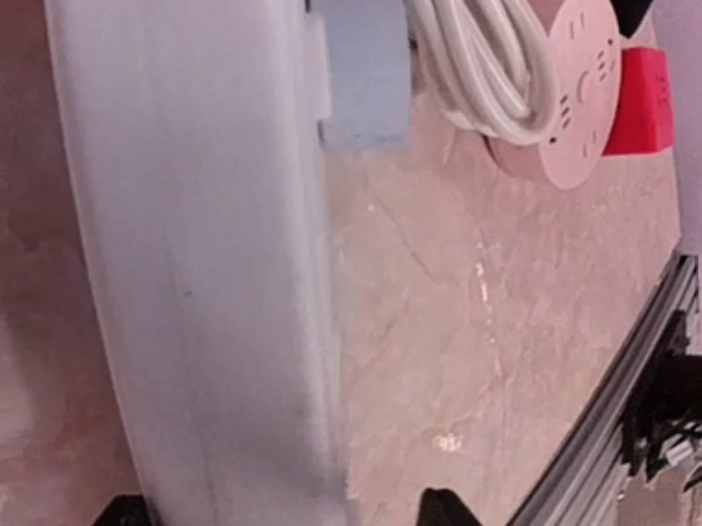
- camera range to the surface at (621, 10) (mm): 329
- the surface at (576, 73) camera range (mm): 288
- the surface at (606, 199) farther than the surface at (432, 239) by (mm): 173
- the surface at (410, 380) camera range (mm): 260
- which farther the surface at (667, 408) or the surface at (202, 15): surface at (667, 408)
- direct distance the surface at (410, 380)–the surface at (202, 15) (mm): 212
